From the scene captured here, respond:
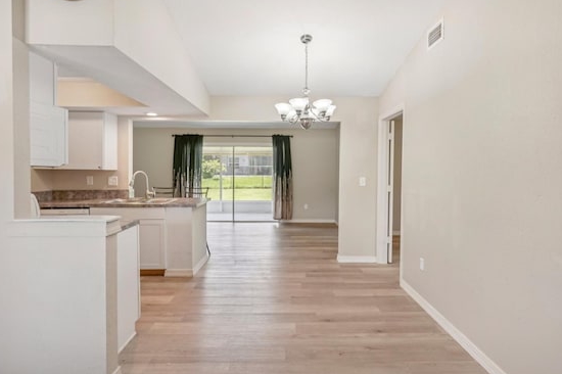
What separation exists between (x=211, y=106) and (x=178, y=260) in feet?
7.26

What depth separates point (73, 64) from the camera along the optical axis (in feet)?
7.80

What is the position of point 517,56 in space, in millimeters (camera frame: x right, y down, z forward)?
(1464, -807, 1935)

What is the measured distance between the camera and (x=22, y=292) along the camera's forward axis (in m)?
1.98

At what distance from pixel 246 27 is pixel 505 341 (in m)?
3.34

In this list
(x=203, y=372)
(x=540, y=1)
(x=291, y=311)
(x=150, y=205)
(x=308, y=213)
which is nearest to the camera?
(x=540, y=1)

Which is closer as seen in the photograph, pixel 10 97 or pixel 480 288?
pixel 10 97

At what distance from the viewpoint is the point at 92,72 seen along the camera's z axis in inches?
101

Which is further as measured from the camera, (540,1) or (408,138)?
(408,138)

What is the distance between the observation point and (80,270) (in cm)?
199

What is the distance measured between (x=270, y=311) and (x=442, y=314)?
1557mm

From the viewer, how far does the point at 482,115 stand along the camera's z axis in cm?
227

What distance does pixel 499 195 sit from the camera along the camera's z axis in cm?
212

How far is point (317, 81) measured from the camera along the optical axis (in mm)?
4261

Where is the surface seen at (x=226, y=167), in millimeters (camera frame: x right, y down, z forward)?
(-1407, -523, 8378)

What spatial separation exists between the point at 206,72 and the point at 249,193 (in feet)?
15.5

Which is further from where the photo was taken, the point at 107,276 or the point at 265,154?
the point at 265,154

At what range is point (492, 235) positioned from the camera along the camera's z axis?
2203 mm

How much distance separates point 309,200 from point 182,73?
539 cm

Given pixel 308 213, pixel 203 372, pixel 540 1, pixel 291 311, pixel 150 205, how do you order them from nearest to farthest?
pixel 540 1
pixel 203 372
pixel 291 311
pixel 150 205
pixel 308 213

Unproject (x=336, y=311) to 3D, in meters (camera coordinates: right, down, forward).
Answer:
(0.54, 1.20, 3.16)

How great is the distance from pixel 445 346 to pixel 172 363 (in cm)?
204

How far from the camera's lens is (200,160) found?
8.10 m
